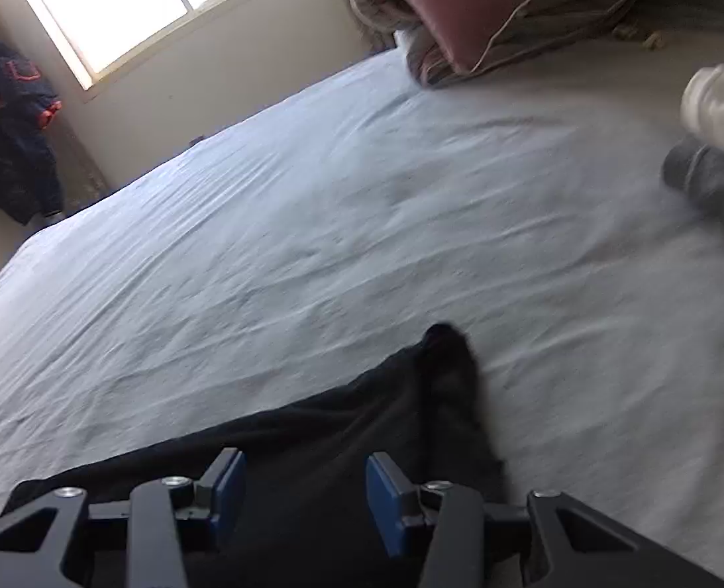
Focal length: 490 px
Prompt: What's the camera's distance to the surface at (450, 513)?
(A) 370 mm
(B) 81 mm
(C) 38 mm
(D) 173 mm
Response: (B)

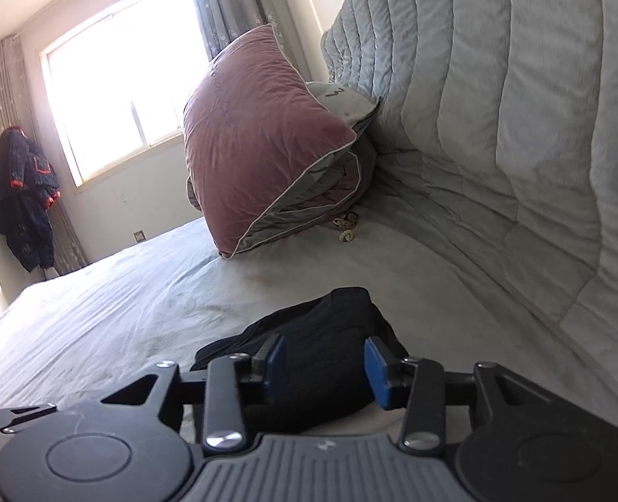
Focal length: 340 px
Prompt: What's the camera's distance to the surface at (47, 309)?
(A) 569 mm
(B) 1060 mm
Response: (B)

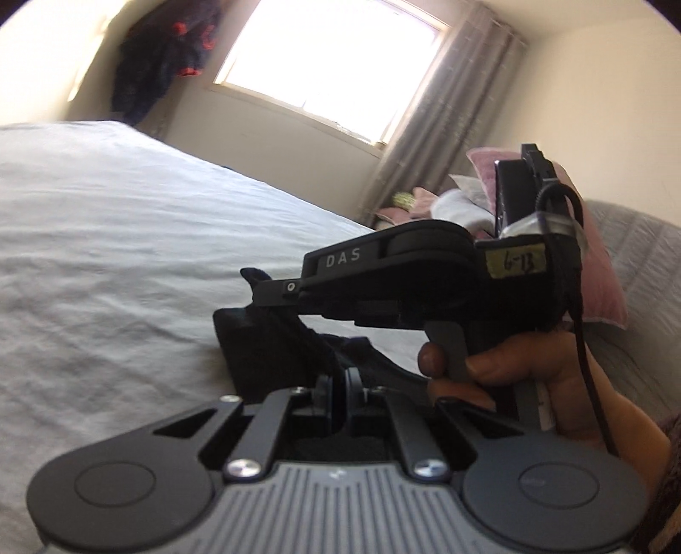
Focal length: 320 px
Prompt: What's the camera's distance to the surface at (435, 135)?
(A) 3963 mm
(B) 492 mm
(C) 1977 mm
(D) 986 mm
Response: (C)

